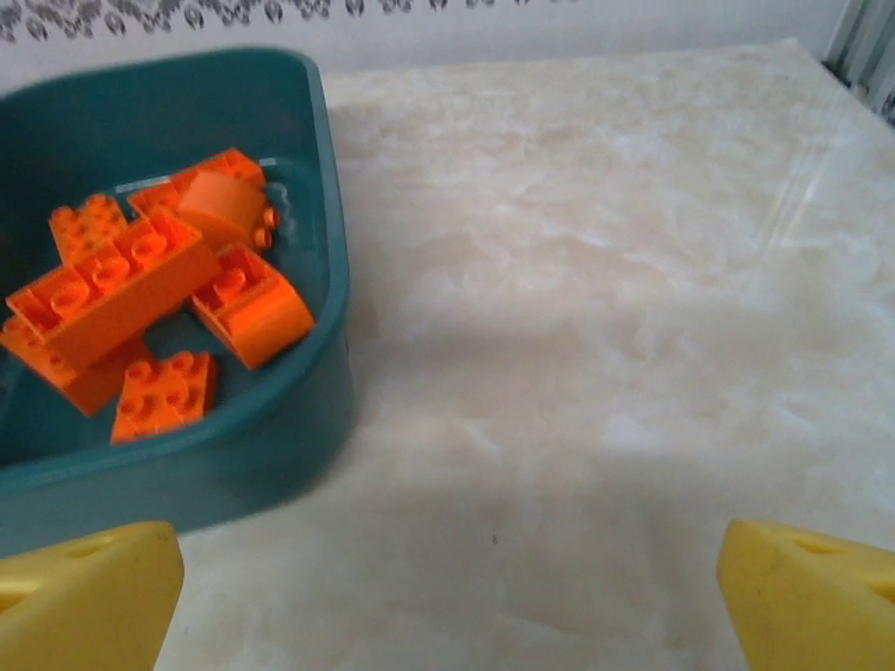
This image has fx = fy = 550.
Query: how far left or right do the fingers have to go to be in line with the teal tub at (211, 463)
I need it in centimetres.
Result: 5.8cm left.
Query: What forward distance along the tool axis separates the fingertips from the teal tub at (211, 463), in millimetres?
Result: 40mm.
